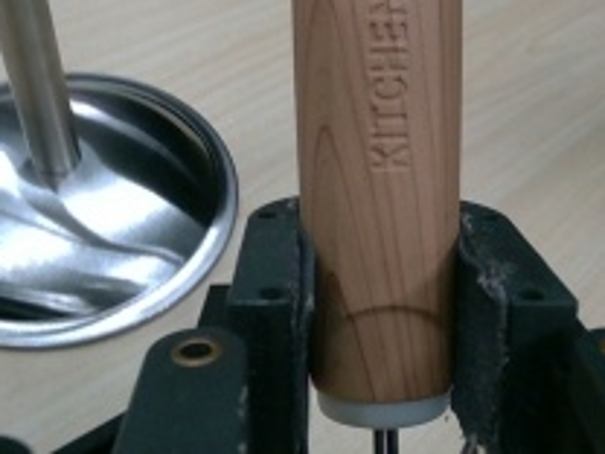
Depth to the spot at pixel column 580, row 181, please. Measure in inches. Answer: 13 inches.
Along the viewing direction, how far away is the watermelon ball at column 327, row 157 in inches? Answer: Not in this picture.
